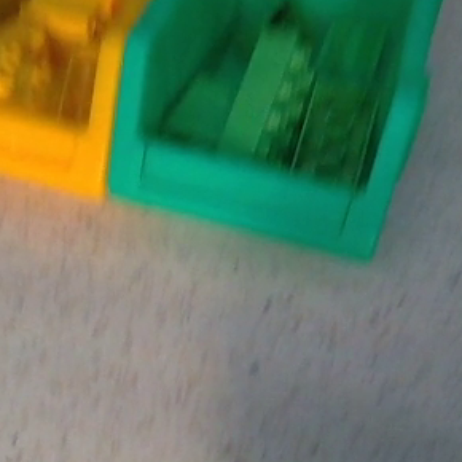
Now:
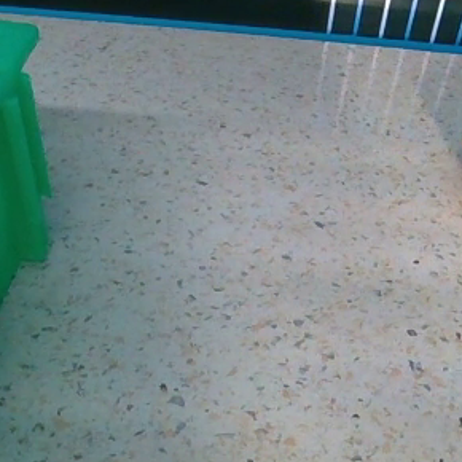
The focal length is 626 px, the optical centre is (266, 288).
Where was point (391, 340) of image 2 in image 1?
out of view
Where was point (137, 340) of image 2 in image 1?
out of view
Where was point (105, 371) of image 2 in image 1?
[460, 161]
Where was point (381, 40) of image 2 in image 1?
out of view
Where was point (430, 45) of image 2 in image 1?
out of view
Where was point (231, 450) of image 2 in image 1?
out of view
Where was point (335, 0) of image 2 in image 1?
out of view
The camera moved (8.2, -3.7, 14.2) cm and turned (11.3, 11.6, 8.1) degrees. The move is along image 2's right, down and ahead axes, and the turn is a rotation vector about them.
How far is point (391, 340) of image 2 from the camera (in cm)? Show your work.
In image 1: out of view, so can't triangulate
Depth ≈ 23.0 cm
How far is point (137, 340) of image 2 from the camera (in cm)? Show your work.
In image 1: out of view, so can't triangulate
Depth ≈ 22.0 cm
